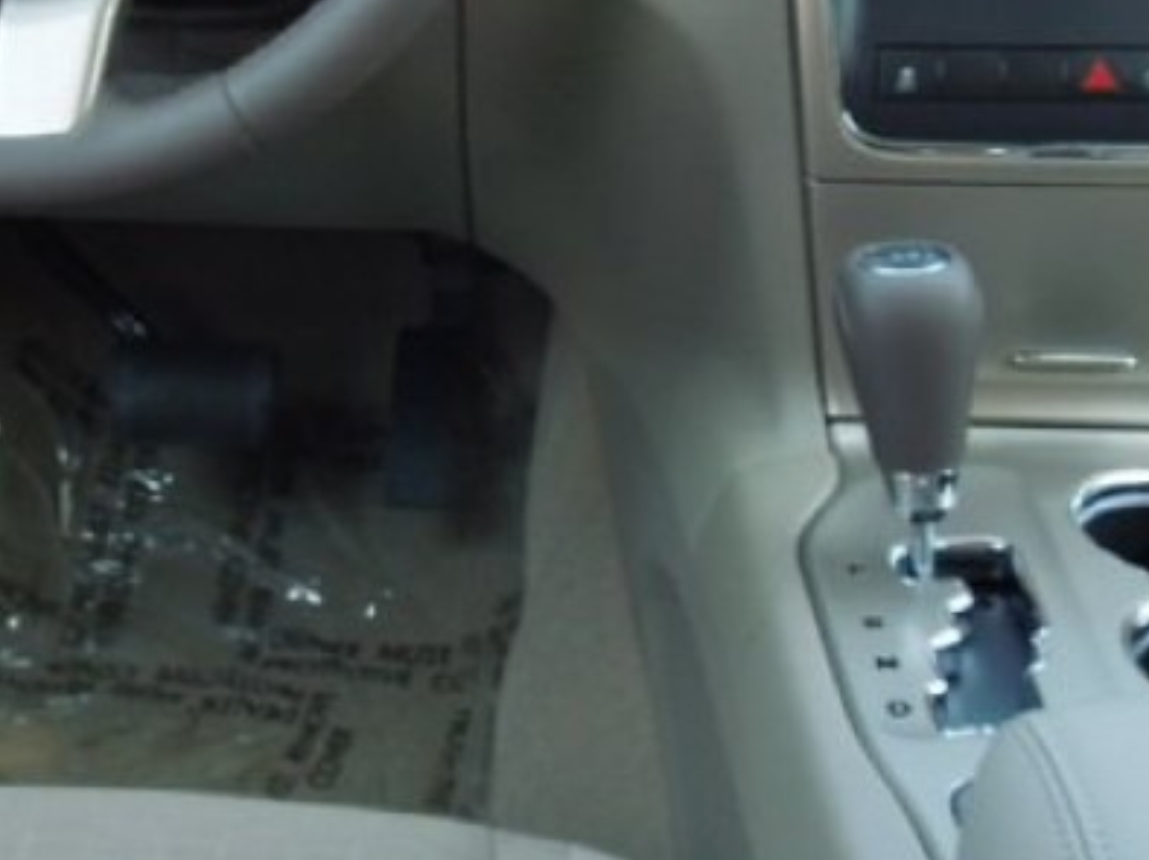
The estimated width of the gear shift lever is 4.7 cm.
